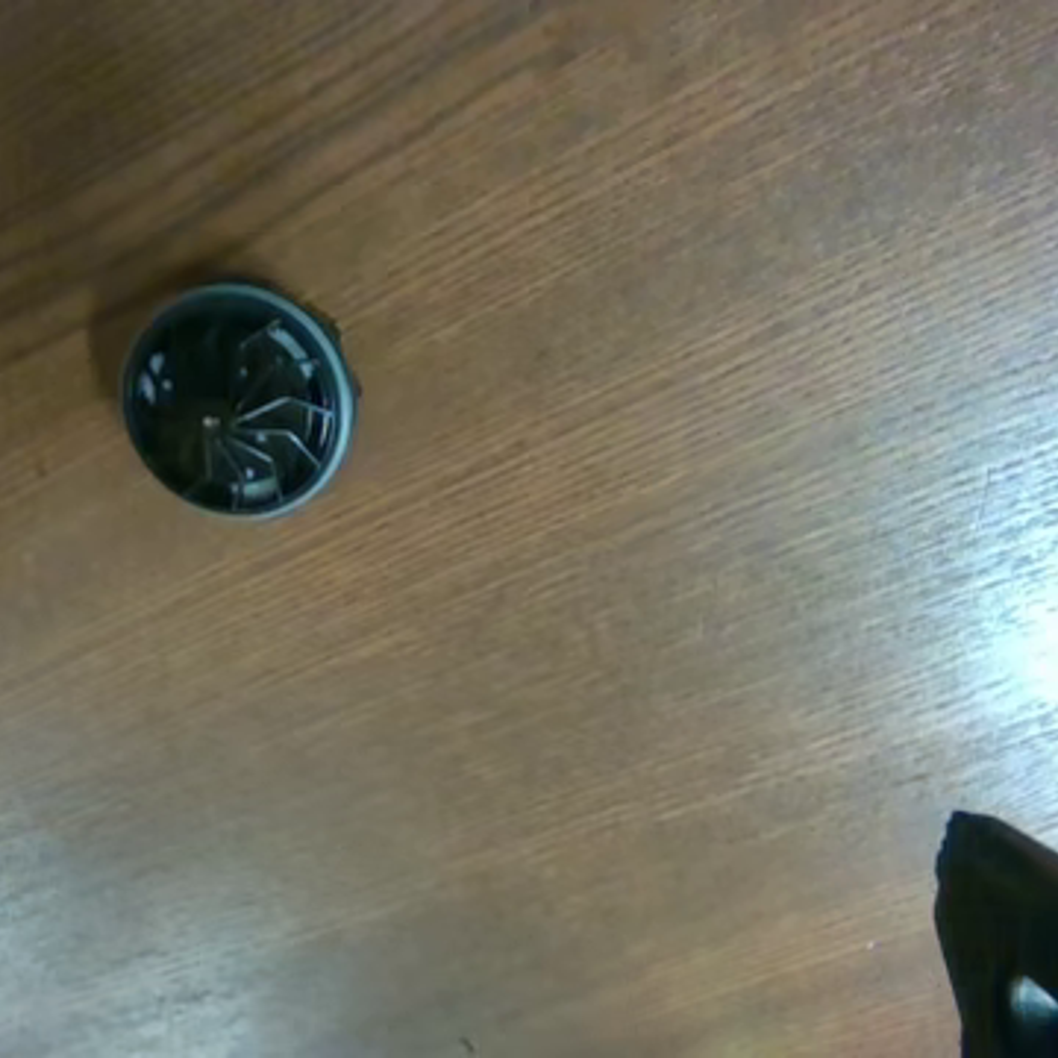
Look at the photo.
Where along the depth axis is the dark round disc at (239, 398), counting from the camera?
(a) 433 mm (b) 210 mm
(b)
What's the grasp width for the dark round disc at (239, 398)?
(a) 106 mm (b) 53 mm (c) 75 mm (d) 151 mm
(b)
